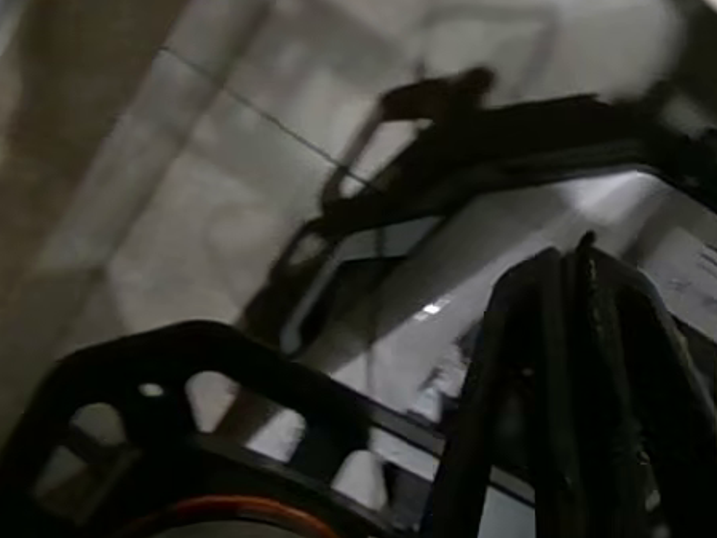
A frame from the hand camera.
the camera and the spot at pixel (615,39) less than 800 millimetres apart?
No
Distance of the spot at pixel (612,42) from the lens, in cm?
Its depth is about 110.7 centimetres.
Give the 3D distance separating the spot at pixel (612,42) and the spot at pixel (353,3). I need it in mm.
~278 millimetres
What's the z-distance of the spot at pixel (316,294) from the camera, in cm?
That's 102.2 centimetres.
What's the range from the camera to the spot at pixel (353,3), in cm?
The camera is 111.5 centimetres from the spot at pixel (353,3).
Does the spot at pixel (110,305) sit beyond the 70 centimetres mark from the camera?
Yes
